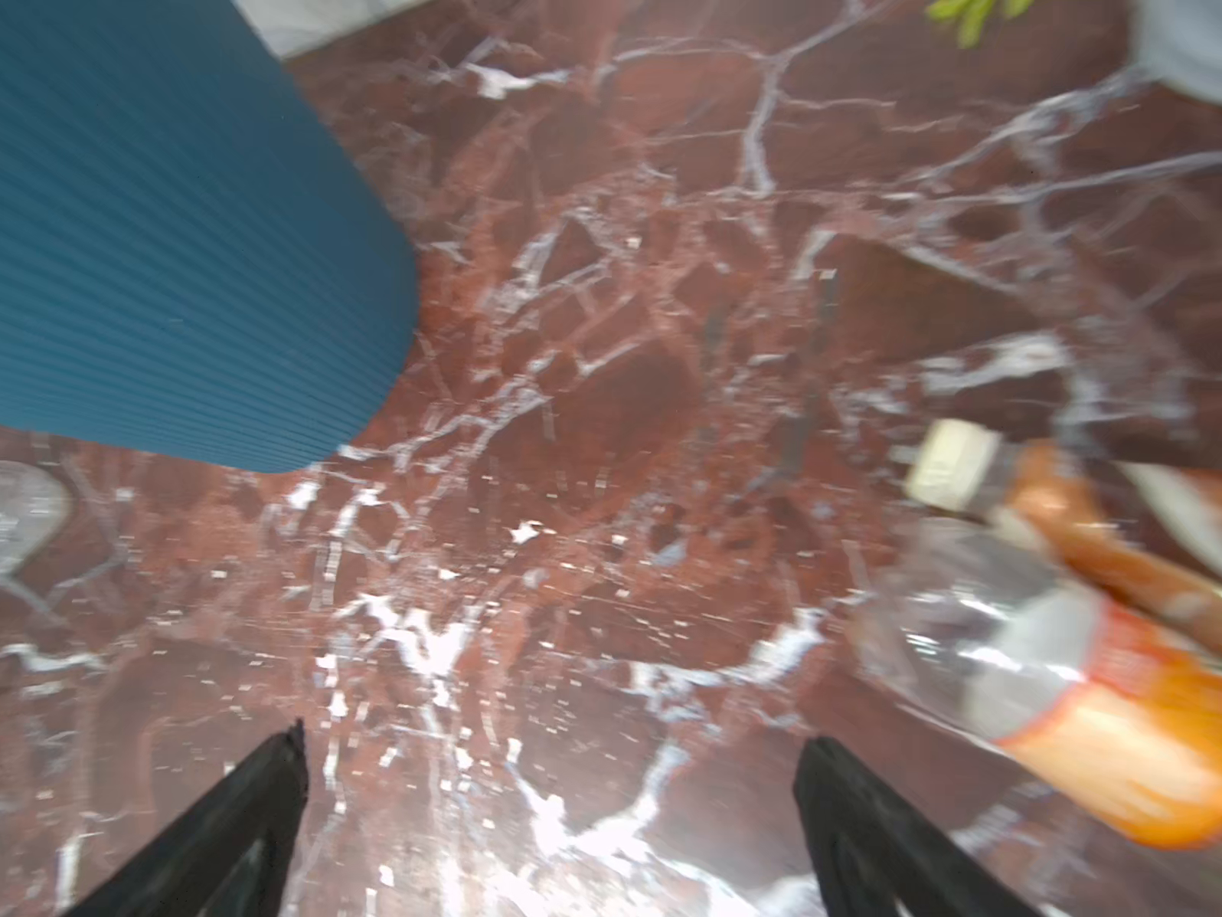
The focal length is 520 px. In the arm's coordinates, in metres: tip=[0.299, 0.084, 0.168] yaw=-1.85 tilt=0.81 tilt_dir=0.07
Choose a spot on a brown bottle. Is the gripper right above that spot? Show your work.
Brown bottle: pixel (1137, 541)
Going straight down, the gripper lands at: (665, 678)
Offset right in the picture: about 0.155 m
Offset up in the picture: about 0.047 m
Picture right, in the arm's axes = (cos(yaw), sin(yaw)) = (cos(-1.85), sin(-1.85)) = (-0.276, -0.961)
Picture up, in the arm's axes = (-sin(yaw), cos(yaw)) = (0.961, -0.276)
Move = offset right * picture right + offset up * picture up = 0.155 * (-0.276, -0.961) + 0.047 * (0.961, -0.276) = (0.002, -0.162) m
Goal = tip + move = (0.299, 0.084) + (0.002, -0.162) = (0.301, -0.078) m
Length of the move = sqrt(0.002^2 + (-0.162)^2) = 0.162 m
Lined up (within 0.02 m)? 0.162 >= 0.02, so no
